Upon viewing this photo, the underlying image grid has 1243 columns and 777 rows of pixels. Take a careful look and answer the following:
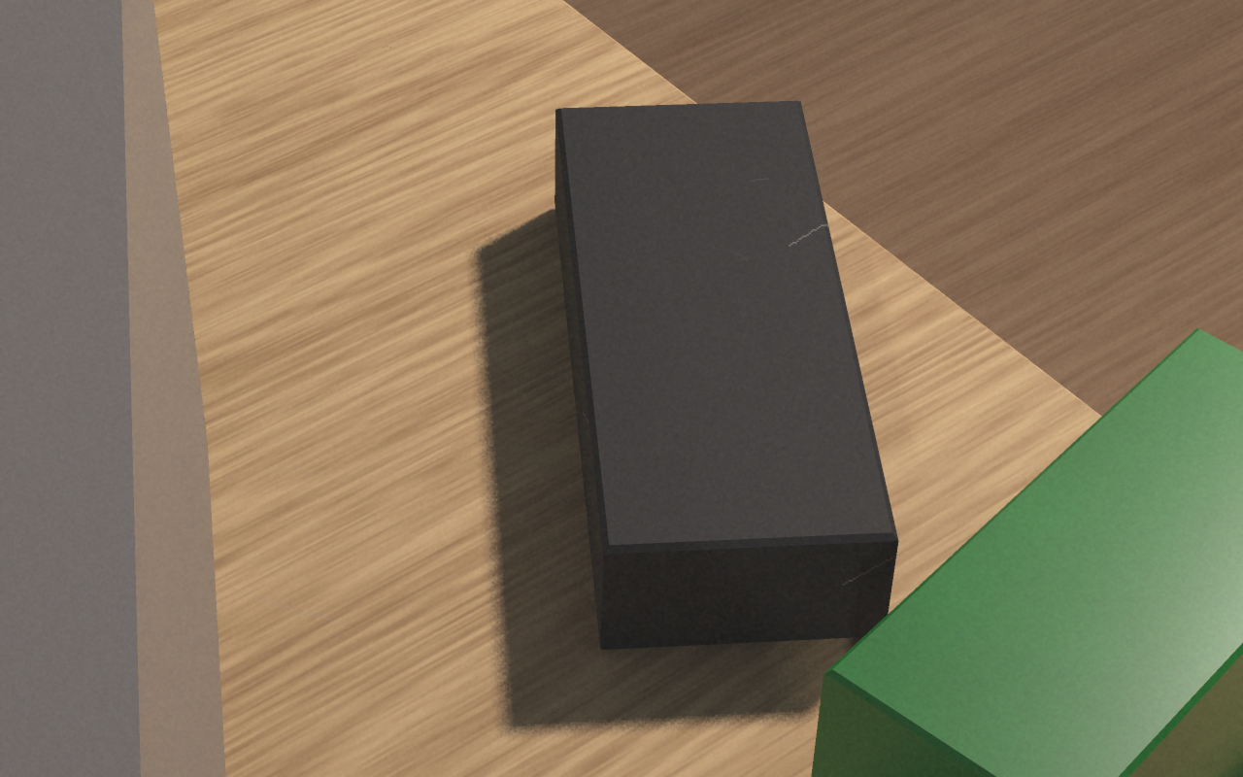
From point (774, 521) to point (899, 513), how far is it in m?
0.035

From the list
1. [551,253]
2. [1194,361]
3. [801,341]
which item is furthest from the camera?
[551,253]

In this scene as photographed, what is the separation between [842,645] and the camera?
341mm

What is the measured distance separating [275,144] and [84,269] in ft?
0.683

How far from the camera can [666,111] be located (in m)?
0.392

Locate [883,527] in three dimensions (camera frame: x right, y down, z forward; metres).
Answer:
(0.034, 0.018, 0.329)

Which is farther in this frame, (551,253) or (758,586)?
(551,253)

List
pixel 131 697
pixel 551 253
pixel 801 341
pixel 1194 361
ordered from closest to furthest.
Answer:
pixel 131 697, pixel 1194 361, pixel 801 341, pixel 551 253

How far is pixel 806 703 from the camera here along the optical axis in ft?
1.093

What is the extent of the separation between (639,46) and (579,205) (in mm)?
1511

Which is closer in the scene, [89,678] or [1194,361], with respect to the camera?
[89,678]

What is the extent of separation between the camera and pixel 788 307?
359 mm

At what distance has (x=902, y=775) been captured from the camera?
0.944ft

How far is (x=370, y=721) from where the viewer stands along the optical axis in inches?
12.97

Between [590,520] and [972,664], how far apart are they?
0.244 ft

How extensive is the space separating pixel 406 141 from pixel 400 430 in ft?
0.222

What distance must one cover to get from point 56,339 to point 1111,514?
14.7cm

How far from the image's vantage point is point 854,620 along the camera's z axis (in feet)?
1.109

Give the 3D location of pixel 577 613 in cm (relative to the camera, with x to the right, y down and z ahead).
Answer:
(-0.6, 3.0, 34.4)

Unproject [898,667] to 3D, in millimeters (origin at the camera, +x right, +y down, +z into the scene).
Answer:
(31, 32, 288)

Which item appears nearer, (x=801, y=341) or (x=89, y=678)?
(x=89, y=678)

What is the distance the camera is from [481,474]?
0.362 m

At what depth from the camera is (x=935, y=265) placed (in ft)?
5.569
